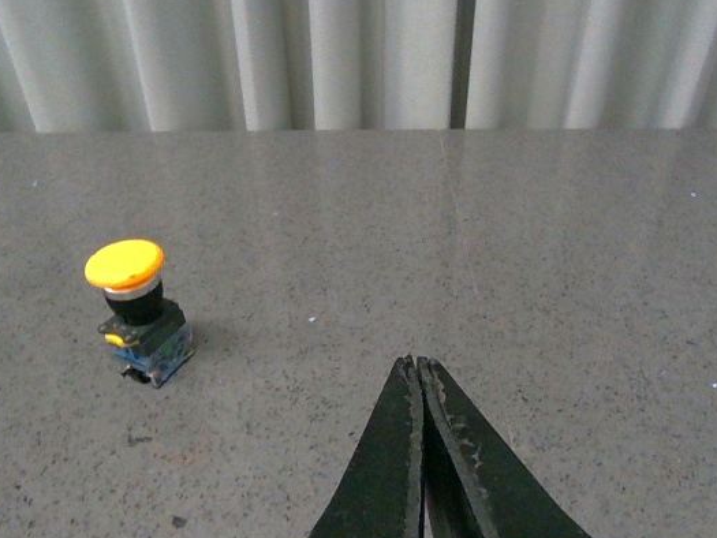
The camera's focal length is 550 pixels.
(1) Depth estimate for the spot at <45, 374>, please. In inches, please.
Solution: 12 inches.
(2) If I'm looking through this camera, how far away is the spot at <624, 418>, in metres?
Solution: 0.29 metres.
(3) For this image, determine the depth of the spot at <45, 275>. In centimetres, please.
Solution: 40 centimetres.
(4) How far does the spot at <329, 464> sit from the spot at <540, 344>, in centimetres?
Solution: 15 centimetres.
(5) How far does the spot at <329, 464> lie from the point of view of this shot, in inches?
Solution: 11 inches.
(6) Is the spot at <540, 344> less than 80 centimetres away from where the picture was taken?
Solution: Yes.
